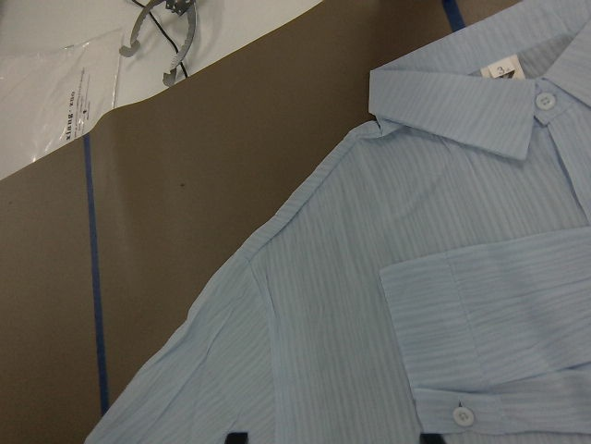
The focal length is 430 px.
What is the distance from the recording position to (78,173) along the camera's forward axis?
489mm

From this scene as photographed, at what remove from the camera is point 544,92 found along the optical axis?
299 millimetres

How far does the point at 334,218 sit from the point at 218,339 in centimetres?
14.2

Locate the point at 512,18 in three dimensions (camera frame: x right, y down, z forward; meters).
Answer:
(0.162, -0.152, 0.320)

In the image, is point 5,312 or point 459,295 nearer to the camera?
point 459,295

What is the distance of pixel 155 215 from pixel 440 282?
27.6cm

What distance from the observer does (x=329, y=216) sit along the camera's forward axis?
347 millimetres

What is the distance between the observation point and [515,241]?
0.285 metres

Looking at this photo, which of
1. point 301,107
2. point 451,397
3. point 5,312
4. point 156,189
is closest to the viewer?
point 451,397

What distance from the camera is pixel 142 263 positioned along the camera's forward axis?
417 mm

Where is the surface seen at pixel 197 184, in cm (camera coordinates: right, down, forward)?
(-9.6, -3.5, 41.2)

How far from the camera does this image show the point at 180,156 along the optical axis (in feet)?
1.410

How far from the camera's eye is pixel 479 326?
0.282m

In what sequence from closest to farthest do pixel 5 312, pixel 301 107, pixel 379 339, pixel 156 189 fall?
1. pixel 379 339
2. pixel 301 107
3. pixel 156 189
4. pixel 5 312

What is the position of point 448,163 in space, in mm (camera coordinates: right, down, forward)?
(112, -42, 316)

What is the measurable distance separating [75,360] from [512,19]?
49.2 cm

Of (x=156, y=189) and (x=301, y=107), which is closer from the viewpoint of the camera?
(x=301, y=107)

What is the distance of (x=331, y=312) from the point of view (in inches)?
12.87

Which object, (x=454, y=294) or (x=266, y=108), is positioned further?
(x=266, y=108)

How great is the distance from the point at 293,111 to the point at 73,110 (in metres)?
0.458

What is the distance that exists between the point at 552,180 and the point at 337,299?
6.69 inches

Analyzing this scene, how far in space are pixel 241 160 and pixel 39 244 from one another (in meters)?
0.274

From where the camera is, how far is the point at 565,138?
28.6cm
